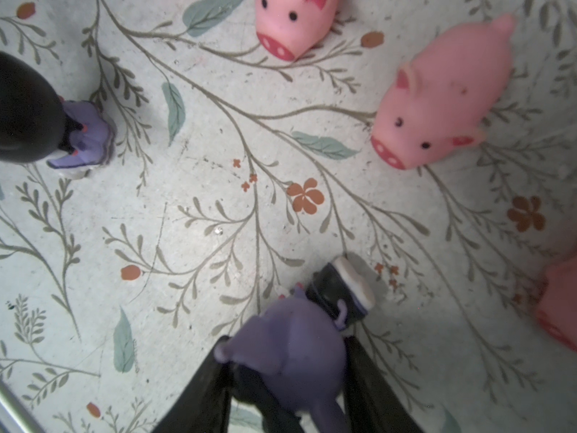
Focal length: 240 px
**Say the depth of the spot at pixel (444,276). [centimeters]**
10.1 cm

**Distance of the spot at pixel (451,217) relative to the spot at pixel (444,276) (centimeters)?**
2.3 cm

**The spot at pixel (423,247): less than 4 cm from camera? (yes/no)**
No

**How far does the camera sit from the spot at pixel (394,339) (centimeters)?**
10.5 cm

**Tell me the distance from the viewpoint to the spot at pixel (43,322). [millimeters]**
127 mm

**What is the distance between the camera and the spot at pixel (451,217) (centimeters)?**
10.0 cm

